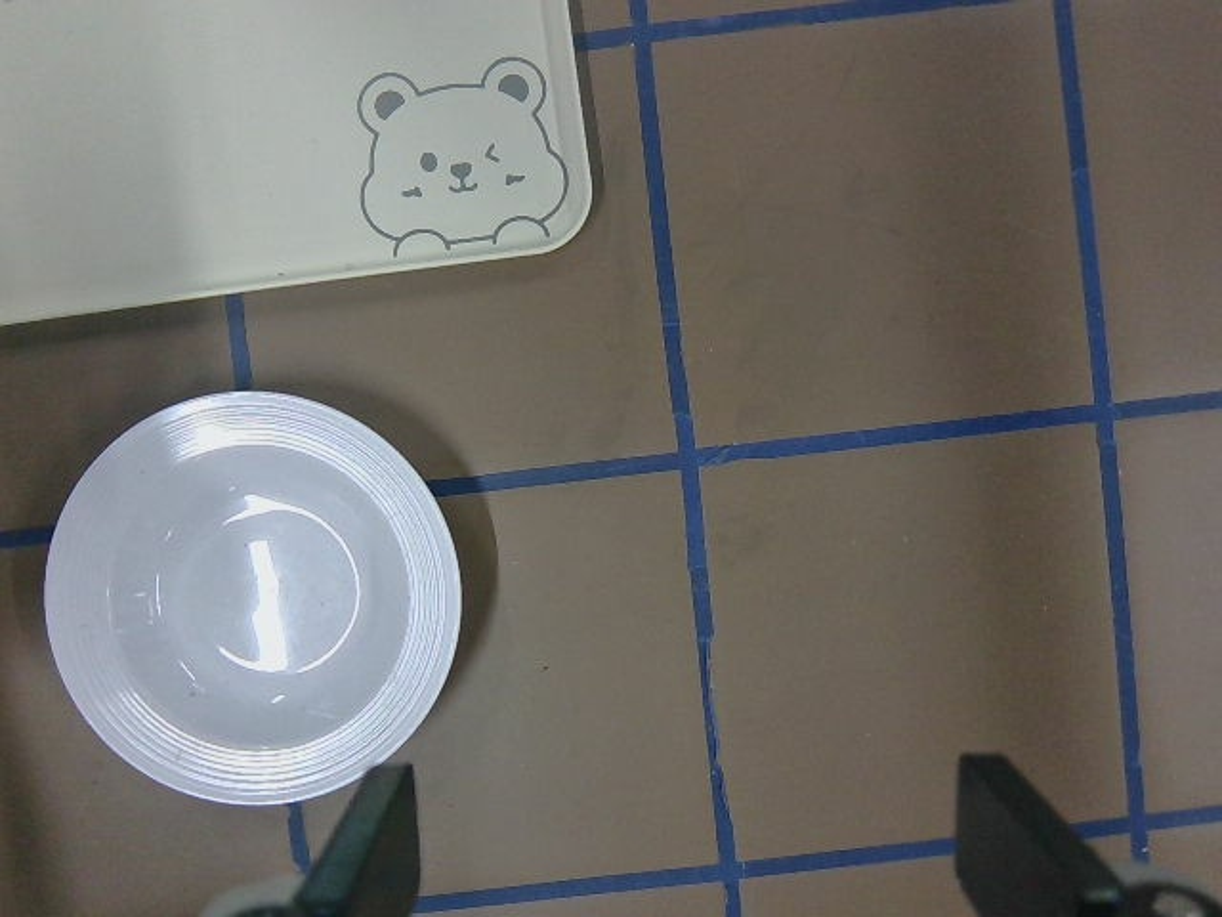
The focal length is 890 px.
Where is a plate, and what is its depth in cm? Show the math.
Location: (252, 568)
Opposite edges: (46, 597), (459, 597)
Span in the image = 459 - 46 = 413 px
True span ~ 22.1 cm
Depth = focal length * true span / span in the image = 890 * 22.1 / 413 = 47.6 cm
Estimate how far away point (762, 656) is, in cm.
50.6
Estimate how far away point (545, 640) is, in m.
0.51
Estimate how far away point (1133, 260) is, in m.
0.50
